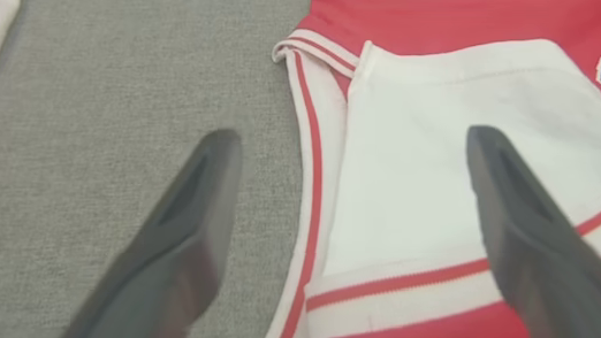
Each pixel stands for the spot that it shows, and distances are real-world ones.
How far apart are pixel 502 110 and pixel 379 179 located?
58 millimetres

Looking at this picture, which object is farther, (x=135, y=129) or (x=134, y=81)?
(x=134, y=81)

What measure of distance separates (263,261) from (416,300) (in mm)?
54

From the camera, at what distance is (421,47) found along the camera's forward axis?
0.26m

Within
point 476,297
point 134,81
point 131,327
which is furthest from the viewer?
point 134,81

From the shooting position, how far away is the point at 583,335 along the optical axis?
6.5 centimetres

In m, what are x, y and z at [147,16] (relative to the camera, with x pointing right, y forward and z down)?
(-0.079, 0.298, -0.080)

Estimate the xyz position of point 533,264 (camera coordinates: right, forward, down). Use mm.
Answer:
(32, 75, 13)

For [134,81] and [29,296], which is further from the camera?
[134,81]

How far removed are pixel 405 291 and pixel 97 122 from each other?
0.477 feet

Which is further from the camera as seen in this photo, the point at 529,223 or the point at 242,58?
the point at 242,58

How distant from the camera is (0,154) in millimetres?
232

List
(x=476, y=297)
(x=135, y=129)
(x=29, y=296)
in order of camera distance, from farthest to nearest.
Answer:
(x=135, y=129), (x=29, y=296), (x=476, y=297)

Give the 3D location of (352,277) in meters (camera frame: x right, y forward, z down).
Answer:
(0.017, 0.179, 0.033)

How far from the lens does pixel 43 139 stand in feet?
0.78

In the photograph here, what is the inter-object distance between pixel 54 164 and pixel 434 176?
5.64 inches

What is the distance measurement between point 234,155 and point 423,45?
18.3 centimetres

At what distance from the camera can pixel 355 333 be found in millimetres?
165

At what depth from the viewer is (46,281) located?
0.20 m

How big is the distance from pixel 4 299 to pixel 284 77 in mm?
136

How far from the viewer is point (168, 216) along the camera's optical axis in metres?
0.09

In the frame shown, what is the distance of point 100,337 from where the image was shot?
0.231 ft

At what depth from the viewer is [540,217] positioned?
3.16 inches
